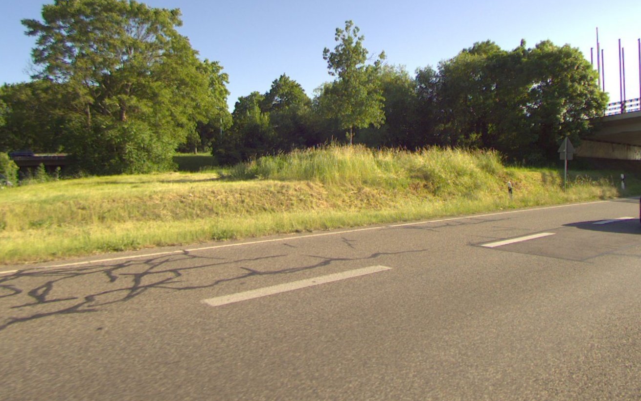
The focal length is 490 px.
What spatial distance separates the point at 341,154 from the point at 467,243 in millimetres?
12501

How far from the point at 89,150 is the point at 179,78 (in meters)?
13.2

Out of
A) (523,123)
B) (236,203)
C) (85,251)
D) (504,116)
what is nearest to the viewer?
(85,251)

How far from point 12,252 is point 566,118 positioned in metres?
45.0

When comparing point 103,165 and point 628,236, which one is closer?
point 628,236

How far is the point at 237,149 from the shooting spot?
58.8 m

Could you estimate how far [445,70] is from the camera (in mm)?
49732

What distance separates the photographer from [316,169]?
19.1 metres

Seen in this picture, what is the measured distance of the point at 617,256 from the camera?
324 inches

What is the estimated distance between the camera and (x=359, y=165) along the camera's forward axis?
21.5m

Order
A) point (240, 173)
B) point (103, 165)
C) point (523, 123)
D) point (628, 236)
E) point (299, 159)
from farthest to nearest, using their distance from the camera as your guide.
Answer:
point (523, 123)
point (103, 165)
point (240, 173)
point (299, 159)
point (628, 236)

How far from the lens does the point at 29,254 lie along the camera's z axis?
25.3ft

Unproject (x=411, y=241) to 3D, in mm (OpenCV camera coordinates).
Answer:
(1805, 766, 9885)

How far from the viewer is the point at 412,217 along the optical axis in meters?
14.1

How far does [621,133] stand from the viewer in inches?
2074

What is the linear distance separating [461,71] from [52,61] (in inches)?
1530

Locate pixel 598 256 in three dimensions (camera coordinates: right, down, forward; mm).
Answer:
(4566, 874, 8290)

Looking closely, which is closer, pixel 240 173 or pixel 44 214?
pixel 44 214

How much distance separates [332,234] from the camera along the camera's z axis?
10.8 metres

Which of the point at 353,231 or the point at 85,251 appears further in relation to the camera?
the point at 353,231

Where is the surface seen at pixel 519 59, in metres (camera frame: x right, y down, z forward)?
(19.78, -13.47, 48.46)

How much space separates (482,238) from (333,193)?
8.70 m

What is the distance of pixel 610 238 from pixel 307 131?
56.5 m
